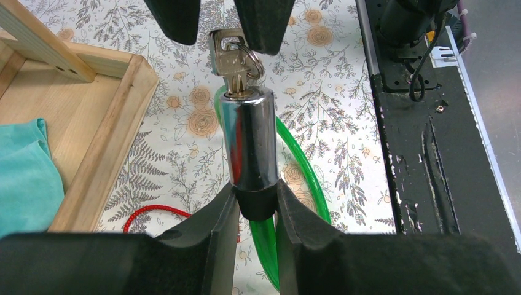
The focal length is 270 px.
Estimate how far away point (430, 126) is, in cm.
34.2
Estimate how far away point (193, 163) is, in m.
0.343
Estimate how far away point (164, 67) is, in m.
0.397
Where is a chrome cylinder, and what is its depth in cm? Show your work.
Pixel: (248, 117)
Opposite edges: (225, 141), (276, 137)
Span in the image = sqrt((276 - 225)^2 + (141 - 137)^2) = 51 px
Actual span: about 2.0 cm
Distance = focal length * actual span / span in the image = 270 * 2.0 / 51 = 10.6 cm
